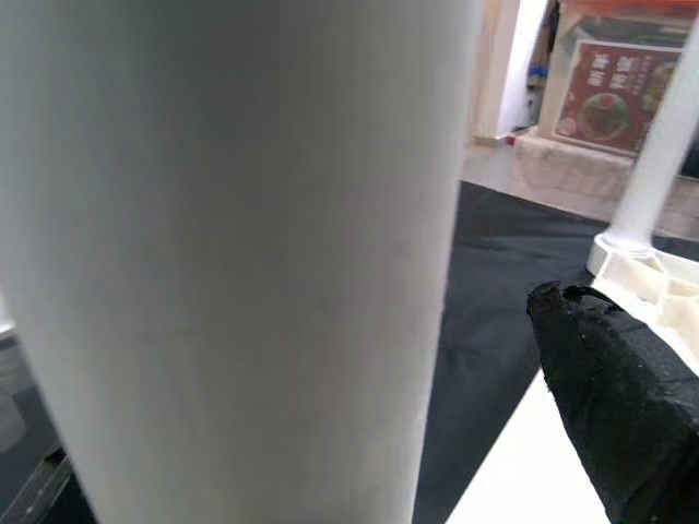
Input: Who is nearer to the camera, the point at [534, 466] or the point at [345, 213]? Format: JSON
Output: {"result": "point at [345, 213]"}
Input: Tell me the distance from the viewpoint to the point at [435, 50]. (Unit: m) Format: JSON
Output: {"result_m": 0.038}
Input: Looking at this photo, is the point at [612, 252] or the point at [553, 83] farther from where the picture was taken? Format: JSON
Output: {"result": "point at [553, 83]"}
Input: What is the direct line distance between the point at [612, 252] and the point at [534, 466] in m? Format: JSON
Output: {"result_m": 0.270}
